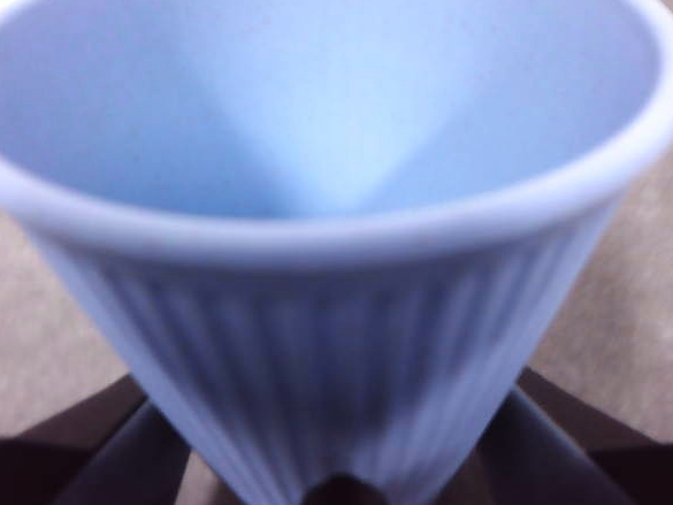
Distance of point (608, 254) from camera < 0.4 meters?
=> yep
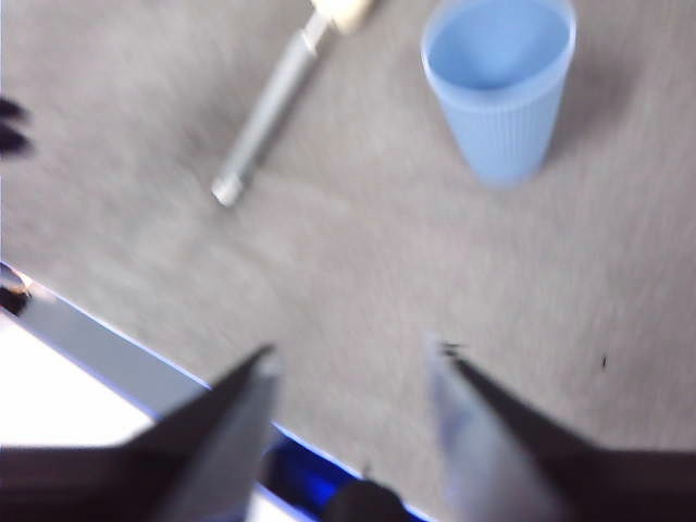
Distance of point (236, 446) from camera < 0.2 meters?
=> yep
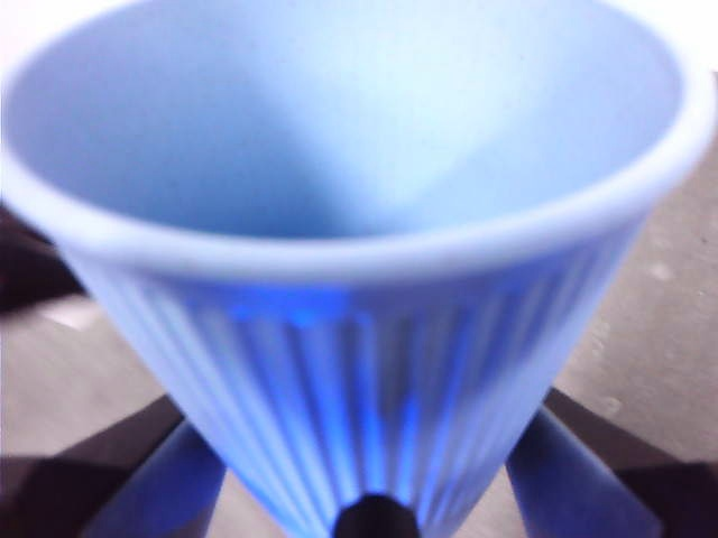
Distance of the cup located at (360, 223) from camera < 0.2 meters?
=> yep
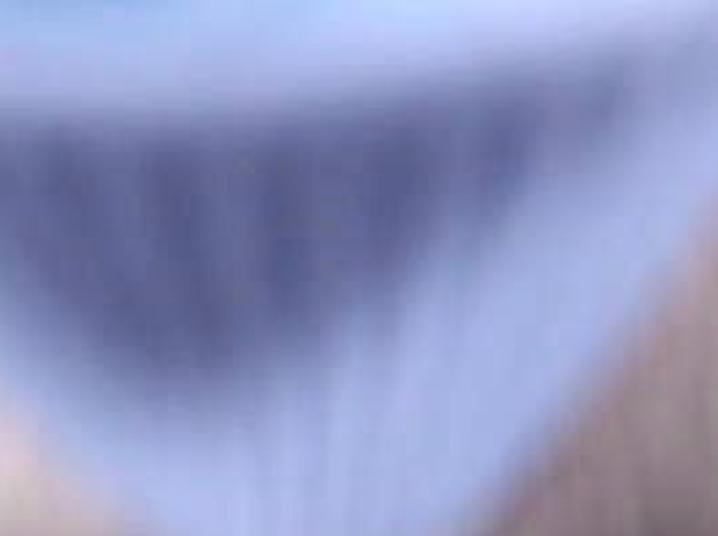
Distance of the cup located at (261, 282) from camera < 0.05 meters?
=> nope
